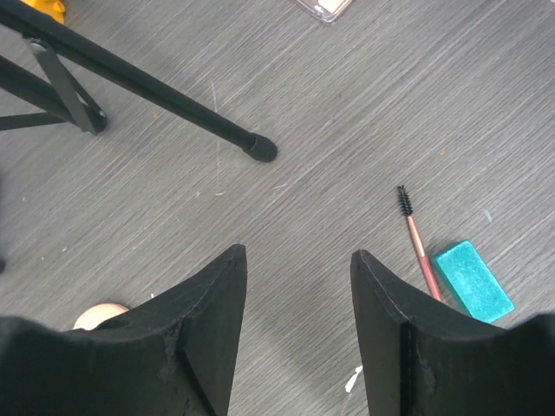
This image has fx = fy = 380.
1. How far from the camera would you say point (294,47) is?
Around 12.0 inches
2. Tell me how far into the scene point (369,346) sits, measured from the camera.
Around 4.1 inches
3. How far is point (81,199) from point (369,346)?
Around 11.7 inches
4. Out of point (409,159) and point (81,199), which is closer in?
Point (409,159)
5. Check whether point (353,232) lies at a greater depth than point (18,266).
No
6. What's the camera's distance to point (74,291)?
Around 12.5 inches
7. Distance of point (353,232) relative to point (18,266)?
Around 11.2 inches
